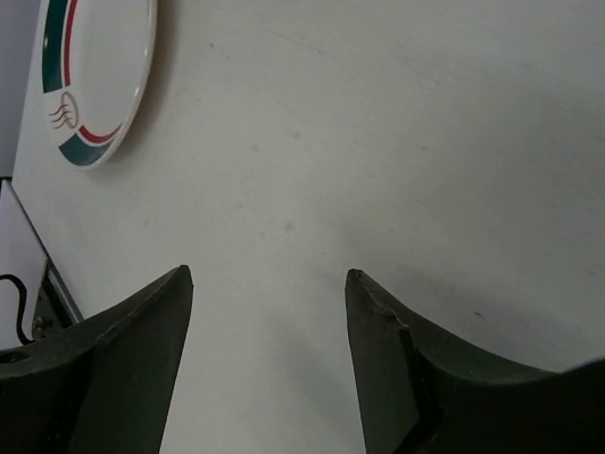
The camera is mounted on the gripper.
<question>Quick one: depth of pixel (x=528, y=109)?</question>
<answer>14.6 cm</answer>
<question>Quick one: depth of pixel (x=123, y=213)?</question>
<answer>34.1 cm</answer>
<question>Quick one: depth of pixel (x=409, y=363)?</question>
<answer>8.0 cm</answer>
